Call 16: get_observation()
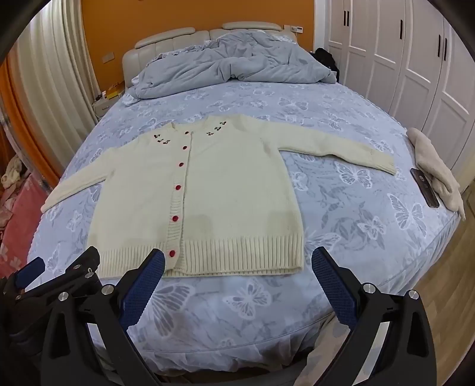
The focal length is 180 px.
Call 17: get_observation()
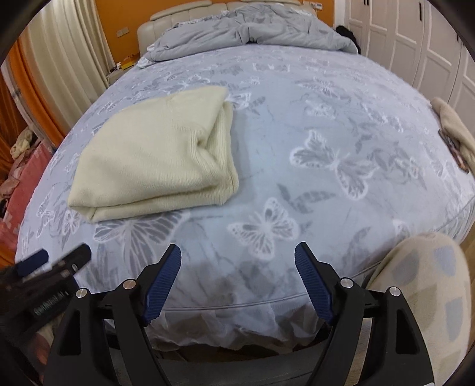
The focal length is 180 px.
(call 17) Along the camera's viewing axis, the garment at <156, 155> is 196 mm out.
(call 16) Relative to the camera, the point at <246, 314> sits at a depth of 258 mm.
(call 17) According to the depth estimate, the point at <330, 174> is 225 mm from the camera.
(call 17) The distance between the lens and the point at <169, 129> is 218 mm.
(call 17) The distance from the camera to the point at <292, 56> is 588 mm.
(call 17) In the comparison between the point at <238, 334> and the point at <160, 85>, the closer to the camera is the point at <238, 334>.
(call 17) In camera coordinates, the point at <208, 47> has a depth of 784 mm.
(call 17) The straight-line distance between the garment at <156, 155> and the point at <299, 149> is 196 mm.
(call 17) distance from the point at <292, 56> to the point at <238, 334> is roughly 904 mm
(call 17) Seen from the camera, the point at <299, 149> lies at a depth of 256 mm.
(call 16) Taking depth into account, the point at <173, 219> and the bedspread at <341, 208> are 362 mm apart.
